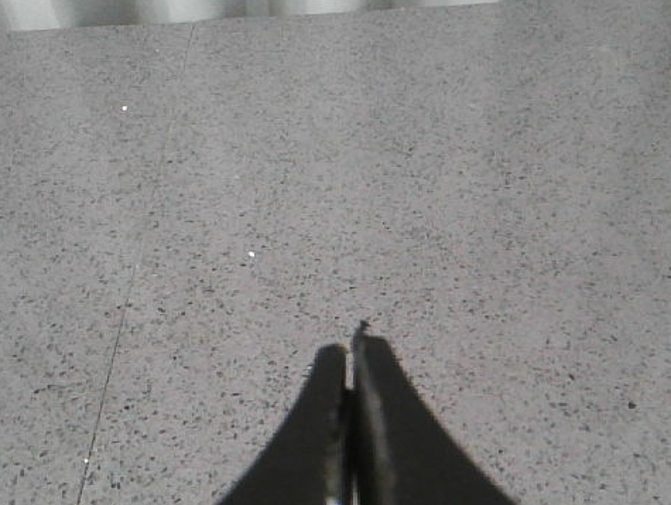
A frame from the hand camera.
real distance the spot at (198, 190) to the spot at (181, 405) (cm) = 15.6
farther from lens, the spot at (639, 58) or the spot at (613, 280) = spot at (639, 58)
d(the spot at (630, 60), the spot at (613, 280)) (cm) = 24.4
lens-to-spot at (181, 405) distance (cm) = 32.3
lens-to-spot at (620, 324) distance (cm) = 34.7
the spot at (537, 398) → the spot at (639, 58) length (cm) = 33.6
